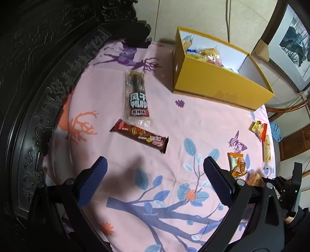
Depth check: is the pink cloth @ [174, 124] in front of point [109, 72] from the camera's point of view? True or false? true
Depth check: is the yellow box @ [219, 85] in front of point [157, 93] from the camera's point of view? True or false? true
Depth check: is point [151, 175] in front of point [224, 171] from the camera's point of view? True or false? false
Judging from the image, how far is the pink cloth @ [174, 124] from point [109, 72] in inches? 9.9in
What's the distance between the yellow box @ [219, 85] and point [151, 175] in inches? 10.3in
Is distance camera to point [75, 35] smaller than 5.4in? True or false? false
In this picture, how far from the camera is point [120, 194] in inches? 7.8in
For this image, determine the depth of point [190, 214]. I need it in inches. 7.5in
